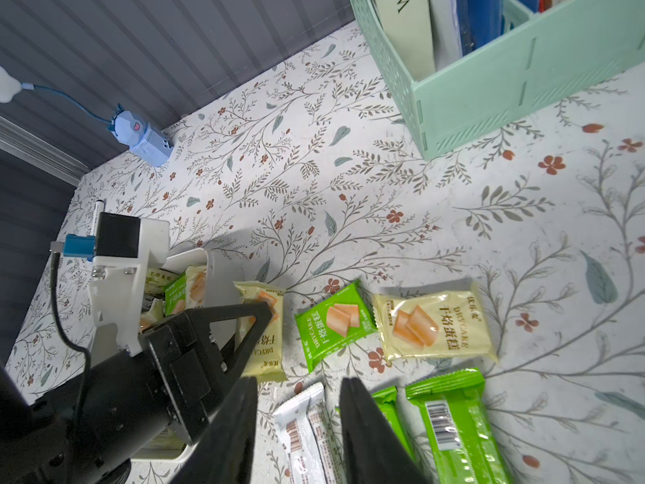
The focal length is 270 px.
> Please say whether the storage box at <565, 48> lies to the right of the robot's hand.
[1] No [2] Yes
2
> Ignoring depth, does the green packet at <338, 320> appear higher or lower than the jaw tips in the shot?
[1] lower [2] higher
2
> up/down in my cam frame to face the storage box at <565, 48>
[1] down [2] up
2
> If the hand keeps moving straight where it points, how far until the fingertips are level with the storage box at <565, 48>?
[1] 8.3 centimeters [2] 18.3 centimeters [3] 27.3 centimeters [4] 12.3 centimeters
2
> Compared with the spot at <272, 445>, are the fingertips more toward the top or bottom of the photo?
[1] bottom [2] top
2
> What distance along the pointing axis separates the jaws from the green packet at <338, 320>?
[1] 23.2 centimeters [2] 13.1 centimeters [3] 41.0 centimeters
2
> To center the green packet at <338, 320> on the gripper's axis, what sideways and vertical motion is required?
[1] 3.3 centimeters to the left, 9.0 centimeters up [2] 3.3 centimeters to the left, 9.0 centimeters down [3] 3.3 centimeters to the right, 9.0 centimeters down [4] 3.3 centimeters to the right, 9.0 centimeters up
3
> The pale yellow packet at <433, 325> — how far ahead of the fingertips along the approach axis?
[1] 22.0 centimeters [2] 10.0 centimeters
2
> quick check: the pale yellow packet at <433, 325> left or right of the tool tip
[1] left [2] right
2
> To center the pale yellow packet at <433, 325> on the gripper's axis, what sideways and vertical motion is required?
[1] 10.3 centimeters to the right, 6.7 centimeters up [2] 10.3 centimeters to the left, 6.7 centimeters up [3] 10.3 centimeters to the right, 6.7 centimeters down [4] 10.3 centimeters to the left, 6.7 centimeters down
3
